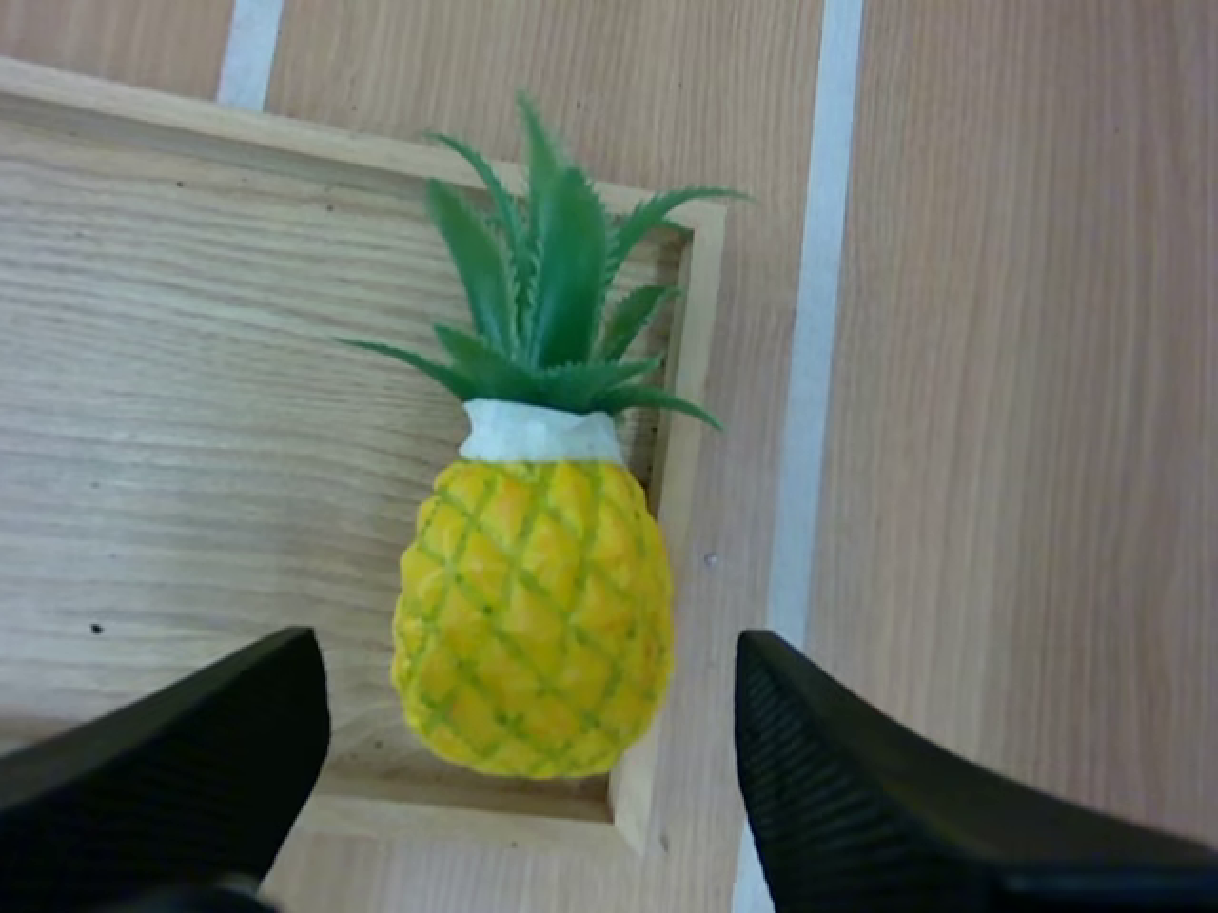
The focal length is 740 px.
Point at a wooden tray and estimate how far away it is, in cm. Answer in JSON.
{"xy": [217, 470], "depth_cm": 17.8}
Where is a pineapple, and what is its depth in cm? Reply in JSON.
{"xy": [535, 603], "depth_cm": 13.0}
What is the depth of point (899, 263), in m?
0.215
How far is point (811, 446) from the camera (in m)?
0.207
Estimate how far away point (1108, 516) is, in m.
0.219
